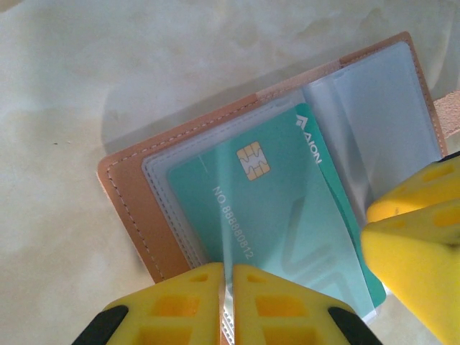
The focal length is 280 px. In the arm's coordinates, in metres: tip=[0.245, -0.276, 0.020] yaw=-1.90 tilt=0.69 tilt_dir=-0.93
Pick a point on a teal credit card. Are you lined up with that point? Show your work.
Teal credit card: at (261, 208)
Spot straight below the gripper: (217, 272)
Error right in the image ≈ 0.010 m
Error up in the image ≈ 0.023 m
Image right, in the arm's axes = (cos(yaw), sin(yaw)) = (cos(-1.90), sin(-1.90)) = (-0.323, -0.946)
Image up, in the arm's axes = (-sin(yaw), cos(yaw)) = (0.946, -0.323)
Move = error right × image right + error up × image up = 0.010 × (-0.323, -0.946) + 0.023 × (0.946, -0.323) = (0.019, -0.017) m
New position = tip + move = (0.245, -0.276) + (0.019, -0.017) = (0.264, -0.293) m
Distance to move = √(0.019² + (-0.017)²) = 0.025 m
Lined up (within 0.02 m)? 0.025 ≥ 0.02, so no
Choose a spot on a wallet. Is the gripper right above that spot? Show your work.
Wallet: at (198, 176)
Spot straight below the gripper: (217, 272)
Error right in the image ≈ -0.011 m
Error up in the image ≈ 0.033 m
Image right, in the arm's axes = (cos(yaw), sin(yaw)) = (cos(-1.90), sin(-1.90)) = (-0.323, -0.946)
Image up, in the arm's axes = (-sin(yaw), cos(yaw)) = (0.946, -0.323)
Move = error right × image right + error up × image up = -0.011 × (-0.323, -0.946) + 0.033 × (0.946, -0.323) = (0.035, 0.000) m
New position = tip + move = (0.245, -0.276) + (0.035, 0.000) = (0.280, -0.276) m
Distance to move = √(0.035² + 0.000²) = 0.035 m
Lined up (within 0.02 m)? 0.035 ≥ 0.02, so no
